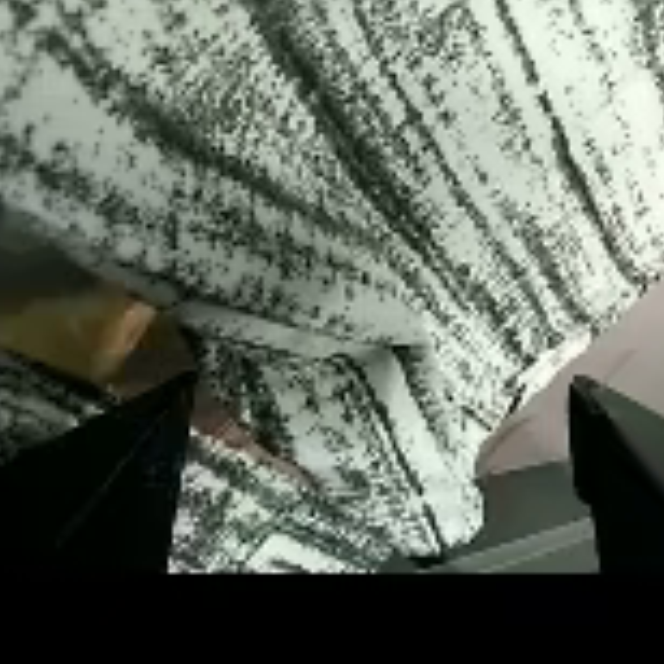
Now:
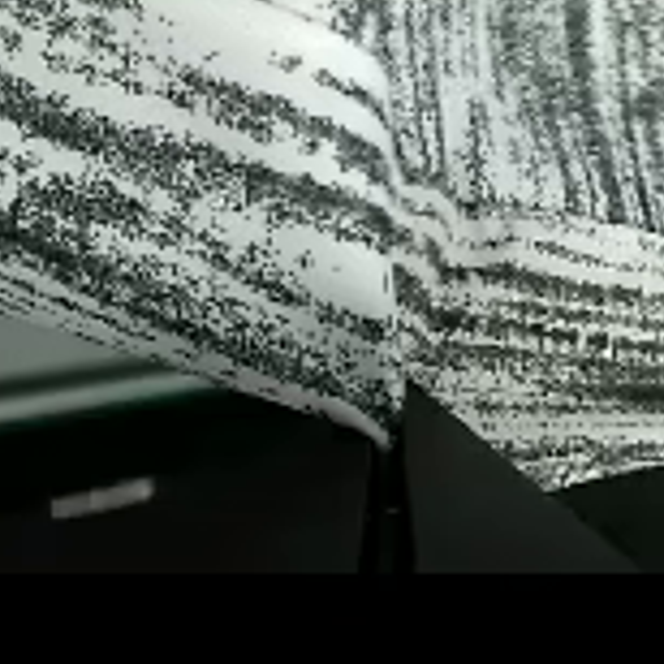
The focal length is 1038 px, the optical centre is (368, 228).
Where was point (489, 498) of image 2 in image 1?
on the gripper
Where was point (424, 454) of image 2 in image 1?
on the gripper
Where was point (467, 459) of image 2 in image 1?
on the gripper
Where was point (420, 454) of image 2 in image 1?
on the gripper
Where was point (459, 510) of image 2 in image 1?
on the gripper
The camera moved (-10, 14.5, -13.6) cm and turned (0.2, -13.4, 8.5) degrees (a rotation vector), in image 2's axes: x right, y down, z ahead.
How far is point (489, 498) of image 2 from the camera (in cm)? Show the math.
Same point in image 1: it moves with the camera, so can't triangulate
Depth ≈ 11.8 cm
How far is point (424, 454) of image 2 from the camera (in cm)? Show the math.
Same point in image 1: it moves with the camera, so can't triangulate
Depth ≈ 13.2 cm
